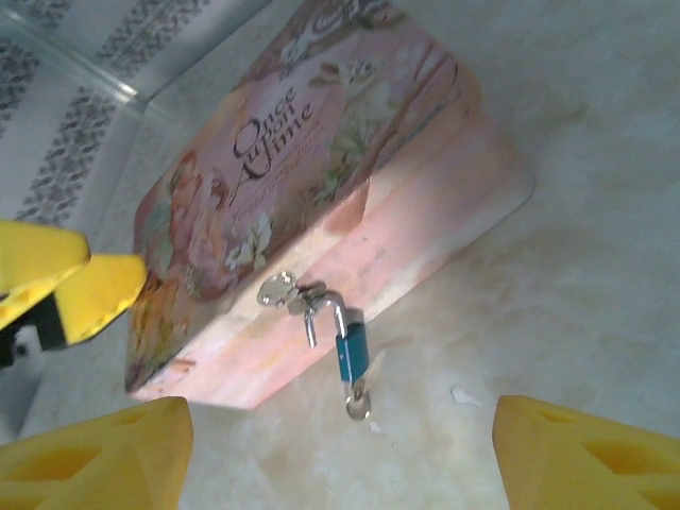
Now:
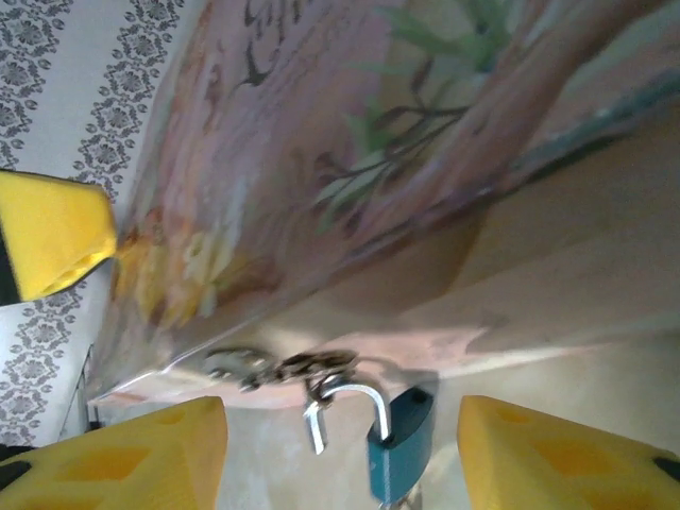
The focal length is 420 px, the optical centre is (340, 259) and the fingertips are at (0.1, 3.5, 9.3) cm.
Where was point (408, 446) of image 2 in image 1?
[359, 339]
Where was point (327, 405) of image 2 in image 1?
[315, 313]
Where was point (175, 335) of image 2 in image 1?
[236, 289]
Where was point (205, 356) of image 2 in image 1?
[261, 287]
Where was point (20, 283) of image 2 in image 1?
[66, 329]
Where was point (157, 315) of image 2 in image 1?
[212, 295]
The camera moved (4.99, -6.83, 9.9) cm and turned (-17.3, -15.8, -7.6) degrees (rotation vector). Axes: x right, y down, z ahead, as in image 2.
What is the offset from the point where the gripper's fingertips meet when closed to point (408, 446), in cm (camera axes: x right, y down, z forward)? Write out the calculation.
In image 1: (359, 339)
Lens distortion: small
Corrected for the turn = (359, 339) rotated by (17.3, 15.8, 7.6) degrees = (476, 221)
Shift in y = 221 - 446 = -225 px
Pixels from centre = 221 - 259 = -38 px
Depth = (focal length × move down - pixels from centre × move ahead) / shift = (420 × (-6.83) - (-38) × 9.9) / (-225) = (-2868.6 - (-376.2)) / (-225) = -2492.4 / (-225) = 11.1 cm
Right of the camera = (x - centre x) × depth / focal length = (408 - 340) × 11.1 / 420 = 1.8 cm
Down from the camera = (y - centre y) × depth / focal length = (446 - 259) × 11.1 / 420 = 4.9 cm
From the fingertips = (right, down, depth) - fingertips = (1.8, 4.9, 11.1) - (0.1, 3.5, 9.3) = (1.7, 1.4, 1.8) cm
Between the fingers? no
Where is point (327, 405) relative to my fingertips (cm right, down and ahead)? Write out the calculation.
In image 1: (315, 313)
Lens distortion: small
Corrected for the turn = (315, 313) rotated by (17.3, 15.8, 7.6) degrees = (435, 189)
Shift in y = 189 - 405 = -216 px
Pixels from centre = 189 - 259 = -70 px
Depth = (focal length × move down - pixels from centre × move ahead) / shift = (420 × (-6.83) - (-70) × 9.9) / (-216) = (-2868.6 - (-693)) / (-216) = -2175.6 / (-216) = 10.1 cm
Right of the camera = (x - centre x) × depth / focal length = (327 - 340) × 10.1 / 420 = -0.3 cm
Down from the camera = (y - centre y) × depth / focal length = (405 - 259) × 10.1 / 420 = 3.5 cm
From the fingertips = (right, down, depth) - fingertips = (-0.3, 3.5, 10.1) - (0.1, 3.5, 9.3) = (-0.4, 0.0, 0.8) cm
Between the fingers? maybe
